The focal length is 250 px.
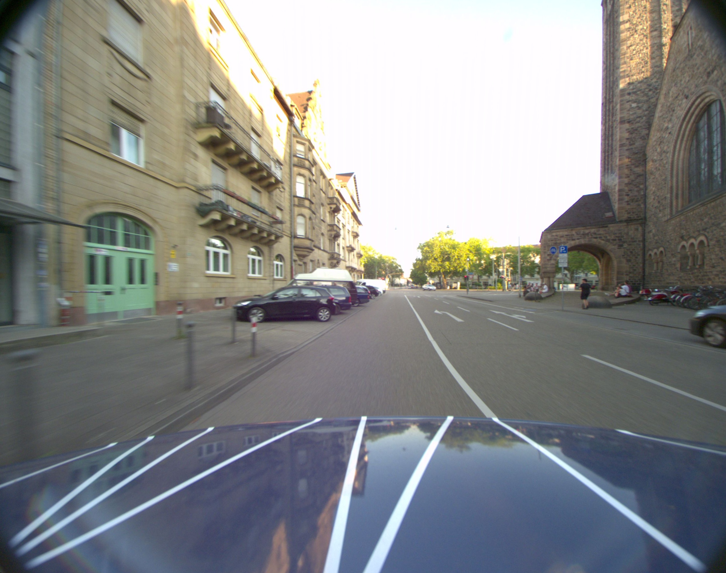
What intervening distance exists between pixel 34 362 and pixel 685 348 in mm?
13990

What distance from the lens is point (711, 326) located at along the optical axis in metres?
5.82

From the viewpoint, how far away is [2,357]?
15.6 feet

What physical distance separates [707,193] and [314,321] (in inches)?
960

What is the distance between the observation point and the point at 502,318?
1167 centimetres

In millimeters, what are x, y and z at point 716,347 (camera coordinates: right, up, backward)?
(7775, -1275, -5630)

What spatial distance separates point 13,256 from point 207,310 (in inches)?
235

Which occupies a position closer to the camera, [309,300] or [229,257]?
[309,300]

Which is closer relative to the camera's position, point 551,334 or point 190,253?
point 551,334

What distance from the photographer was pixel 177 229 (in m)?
10.7

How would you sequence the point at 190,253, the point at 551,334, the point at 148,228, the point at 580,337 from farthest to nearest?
the point at 190,253, the point at 148,228, the point at 551,334, the point at 580,337

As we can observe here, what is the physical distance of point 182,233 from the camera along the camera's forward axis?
10.6 meters

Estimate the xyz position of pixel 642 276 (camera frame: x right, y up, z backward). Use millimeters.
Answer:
(24212, 1110, -22196)

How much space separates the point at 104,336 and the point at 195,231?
5.64 metres

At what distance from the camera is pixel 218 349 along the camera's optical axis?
244 inches

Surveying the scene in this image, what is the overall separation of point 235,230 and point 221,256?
4.91 ft

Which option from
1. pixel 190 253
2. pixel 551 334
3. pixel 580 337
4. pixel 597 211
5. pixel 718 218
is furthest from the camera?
pixel 597 211

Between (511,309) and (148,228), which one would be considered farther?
(511,309)

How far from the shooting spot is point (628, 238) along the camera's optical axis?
2264 cm

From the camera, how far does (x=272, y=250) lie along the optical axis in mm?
17830

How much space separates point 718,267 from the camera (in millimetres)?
13513

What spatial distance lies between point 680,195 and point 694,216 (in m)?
3.86

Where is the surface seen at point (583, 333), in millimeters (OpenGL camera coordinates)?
(7011, -1422, -8149)
